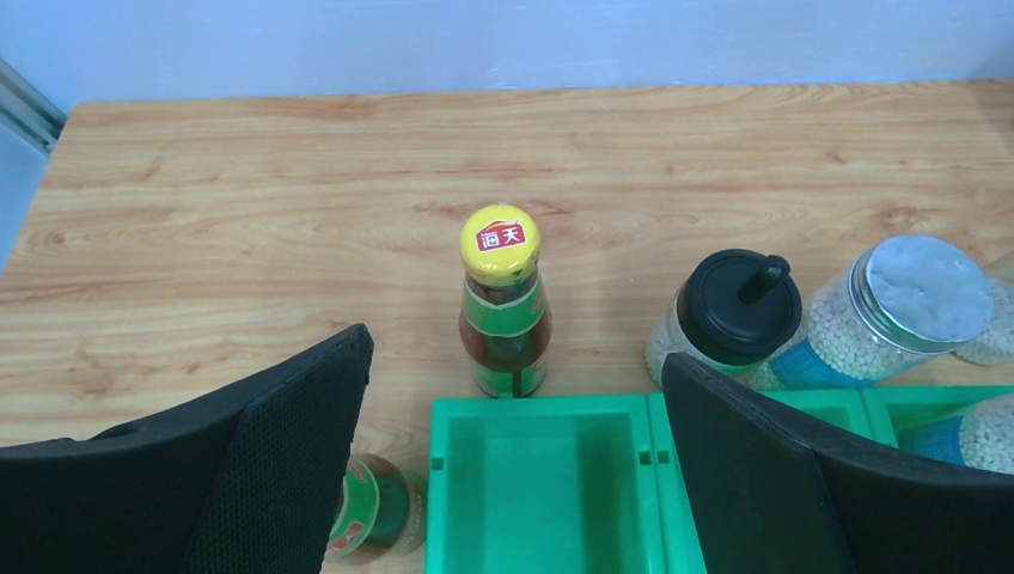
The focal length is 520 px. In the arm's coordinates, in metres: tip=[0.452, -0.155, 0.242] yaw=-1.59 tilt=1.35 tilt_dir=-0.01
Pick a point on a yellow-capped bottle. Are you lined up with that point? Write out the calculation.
Yellow-capped bottle: pixel (505, 322)
Where the gripper would land if lowered vertically: (522, 473)
Error right in the picture ≈ -0.007 m
Error up in the picture ≈ 0.047 m
Picture right, in the arm's axes = (cos(yaw), sin(yaw)) = (cos(-1.59), sin(-1.59)) = (-0.019, -1.000)
Picture up, in the arm's axes = (-sin(yaw), cos(yaw)) = (1.000, -0.019)
Move = error right * picture right + error up * picture up = -0.007 * (-0.019, -1.000) + 0.047 * (1.000, -0.019) = (0.047, 0.006) m
Target = tip + move = (0.452, -0.155) + (0.047, 0.006) = (0.499, -0.149) m
Length of the move = sqrt(0.047^2 + 0.006^2) = 0.047 m
Lined up (within 0.02 m)? 0.047 >= 0.02, so no
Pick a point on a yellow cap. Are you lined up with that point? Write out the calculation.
Yellow cap: pixel (501, 239)
Where the gripper would land if lowered vertically: (522, 473)
Error right in the picture ≈ -0.006 m
Error up in the picture ≈ 0.061 m
Picture right, in the arm's axes = (cos(yaw), sin(yaw)) = (cos(-1.59), sin(-1.59)) = (-0.019, -1.000)
Picture up, in the arm's axes = (-sin(yaw), cos(yaw)) = (1.000, -0.019)
Move = error right * picture right + error up * picture up = -0.006 * (-0.019, -1.000) + 0.061 * (1.000, -0.019) = (0.061, 0.005) m
Target = tip + move = (0.452, -0.155) + (0.061, 0.005) = (0.513, -0.150) m
Length of the move = sqrt(0.061^2 + 0.005^2) = 0.061 m
Lined up (within 0.02 m)? 0.061 >= 0.02, so no
